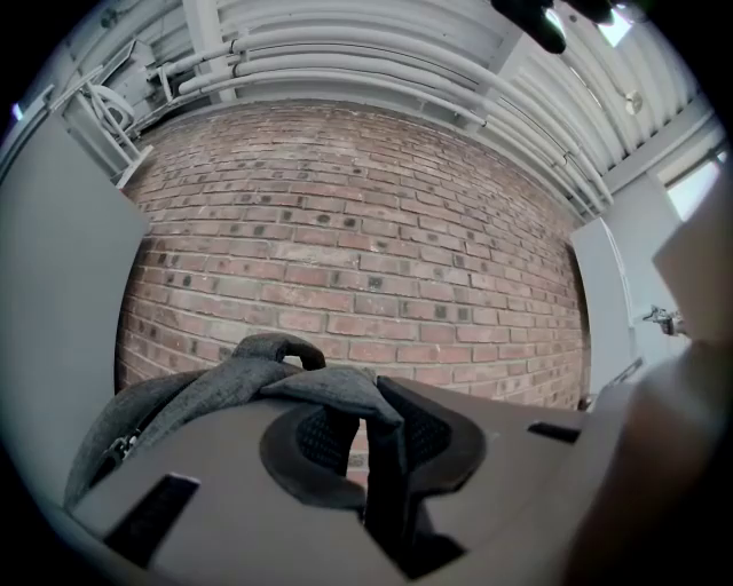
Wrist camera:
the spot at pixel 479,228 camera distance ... 58.7 centimeters
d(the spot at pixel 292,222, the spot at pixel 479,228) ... 67.5 centimeters
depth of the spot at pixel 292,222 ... 46.5 centimeters
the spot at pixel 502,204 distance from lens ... 67.1 centimeters
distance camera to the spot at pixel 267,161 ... 51.2 centimeters
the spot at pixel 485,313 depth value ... 49.8 centimeters
